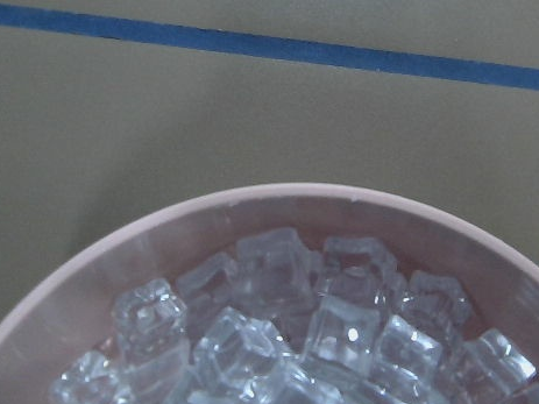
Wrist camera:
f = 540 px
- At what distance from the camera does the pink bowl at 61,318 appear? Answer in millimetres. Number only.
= 157
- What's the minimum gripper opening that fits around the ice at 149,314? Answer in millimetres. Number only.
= 22
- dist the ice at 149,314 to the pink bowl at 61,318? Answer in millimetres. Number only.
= 35
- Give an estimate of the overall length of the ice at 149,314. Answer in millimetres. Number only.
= 38
